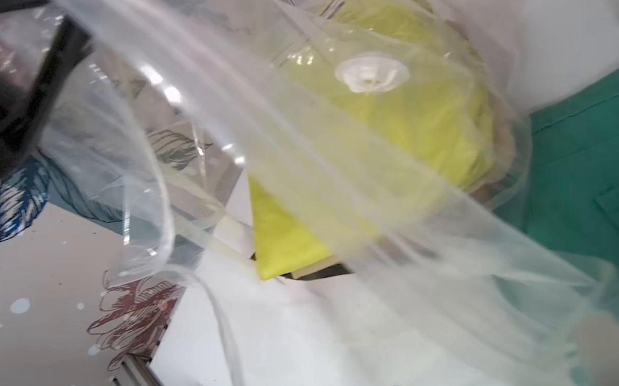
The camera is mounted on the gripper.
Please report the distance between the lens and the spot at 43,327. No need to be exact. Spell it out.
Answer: Twenty-one inches
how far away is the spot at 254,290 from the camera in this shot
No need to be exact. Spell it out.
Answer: Twenty inches
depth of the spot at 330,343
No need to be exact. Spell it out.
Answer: Sixteen inches
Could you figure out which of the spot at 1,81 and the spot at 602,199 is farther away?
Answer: The spot at 602,199
